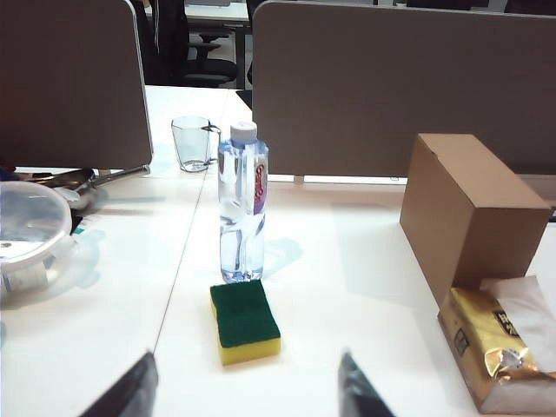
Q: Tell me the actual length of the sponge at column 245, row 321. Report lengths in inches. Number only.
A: 4.0
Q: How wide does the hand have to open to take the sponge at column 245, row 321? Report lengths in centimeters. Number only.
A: 6.6
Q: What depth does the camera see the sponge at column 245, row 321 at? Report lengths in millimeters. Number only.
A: 473
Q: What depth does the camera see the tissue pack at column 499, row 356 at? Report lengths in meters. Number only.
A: 0.410
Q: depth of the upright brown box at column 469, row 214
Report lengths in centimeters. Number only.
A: 46.0
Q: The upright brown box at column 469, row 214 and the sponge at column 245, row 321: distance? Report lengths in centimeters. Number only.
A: 29.2
